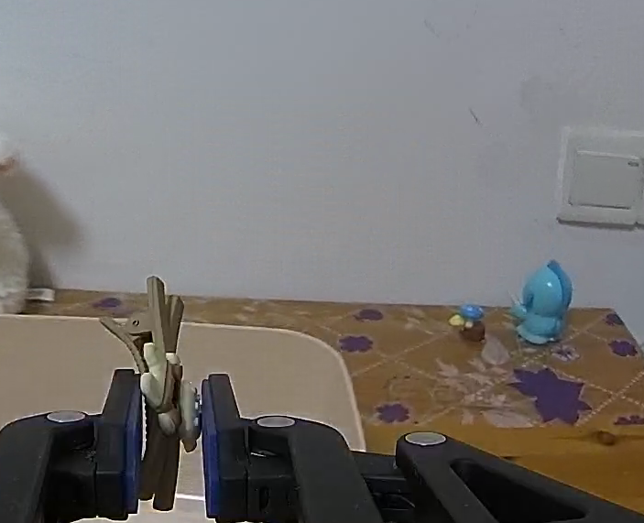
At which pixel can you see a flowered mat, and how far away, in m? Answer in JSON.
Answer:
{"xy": [498, 379], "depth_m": 0.539}

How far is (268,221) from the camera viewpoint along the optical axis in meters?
0.64

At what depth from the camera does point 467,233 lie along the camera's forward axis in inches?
25.20

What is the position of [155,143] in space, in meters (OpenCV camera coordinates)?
(-0.151, -0.108, 0.607)

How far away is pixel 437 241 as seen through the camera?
0.64 m

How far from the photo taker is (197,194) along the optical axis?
2.056 feet

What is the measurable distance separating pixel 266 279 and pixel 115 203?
0.16 metres

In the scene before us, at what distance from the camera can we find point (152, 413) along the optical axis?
0.13 metres

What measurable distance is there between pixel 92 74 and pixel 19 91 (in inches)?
2.99

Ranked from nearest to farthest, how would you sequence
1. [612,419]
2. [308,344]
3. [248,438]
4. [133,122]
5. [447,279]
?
[248,438], [308,344], [612,419], [133,122], [447,279]

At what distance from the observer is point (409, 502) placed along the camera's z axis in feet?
0.29

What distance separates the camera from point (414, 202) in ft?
2.06

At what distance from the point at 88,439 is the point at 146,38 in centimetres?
53.8

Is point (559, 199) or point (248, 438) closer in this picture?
point (248, 438)

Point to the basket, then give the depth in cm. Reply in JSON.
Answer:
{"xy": [269, 352], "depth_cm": 36.7}

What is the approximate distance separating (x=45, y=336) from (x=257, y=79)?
319mm

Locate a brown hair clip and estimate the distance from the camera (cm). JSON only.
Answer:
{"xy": [159, 333], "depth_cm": 13.3}

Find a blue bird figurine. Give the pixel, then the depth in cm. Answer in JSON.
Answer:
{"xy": [544, 301], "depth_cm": 57.7}

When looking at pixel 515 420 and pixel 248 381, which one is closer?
pixel 248 381

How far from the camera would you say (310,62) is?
1.903 ft

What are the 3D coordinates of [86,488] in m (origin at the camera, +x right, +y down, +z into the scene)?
(-0.032, 0.032, 0.088)
